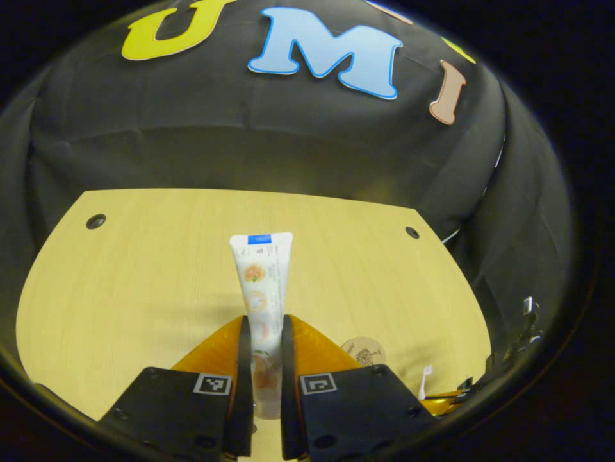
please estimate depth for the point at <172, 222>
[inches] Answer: 16.5 in.
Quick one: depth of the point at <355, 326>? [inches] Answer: I'd say 13.7 in.
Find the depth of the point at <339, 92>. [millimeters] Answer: 463 mm or so.
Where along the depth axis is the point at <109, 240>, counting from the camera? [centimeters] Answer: I'd say 30.9 cm.
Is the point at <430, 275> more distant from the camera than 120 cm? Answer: nope
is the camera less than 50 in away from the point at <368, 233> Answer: yep
